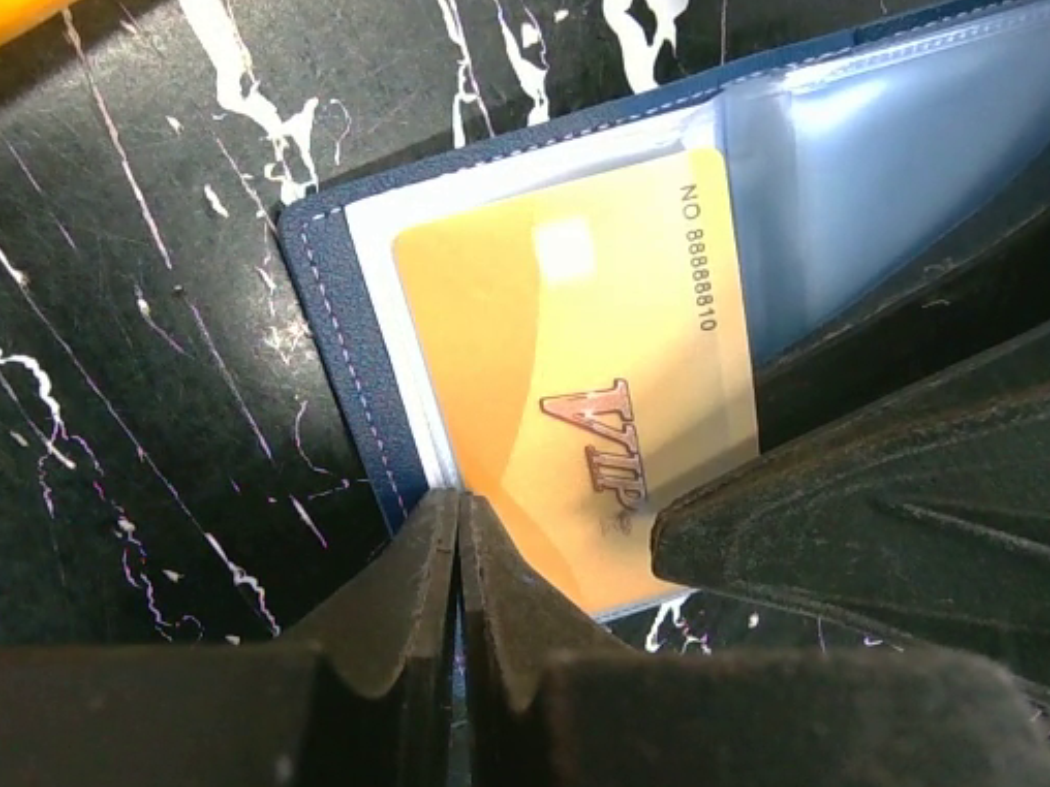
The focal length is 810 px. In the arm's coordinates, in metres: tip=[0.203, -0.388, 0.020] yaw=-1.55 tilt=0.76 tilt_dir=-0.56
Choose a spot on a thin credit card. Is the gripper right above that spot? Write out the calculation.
Thin credit card: pixel (575, 306)
Where the gripper would land: (443, 500)
Gap right in the picture ≈ 0.014 m
Gap up in the picture ≈ 0.039 m
Picture right, in the arm's axes = (cos(yaw), sin(yaw)) = (cos(-1.55), sin(-1.55)) = (0.021, -1.000)
Picture up, in the arm's axes = (-sin(yaw), cos(yaw)) = (1.000, 0.021)
Move = gap right × picture right + gap up × picture up = 0.014 × (0.021, -1.000) + 0.039 × (1.000, 0.021) = (0.039, -0.013) m
Goal = tip + move = (0.203, -0.388) + (0.039, -0.013) = (0.242, -0.401) m
Distance to move = √(0.039² + (-0.013)²) = 0.041 m
Lined up (within 0.02 m)? 0.041 ≥ 0.02, so no
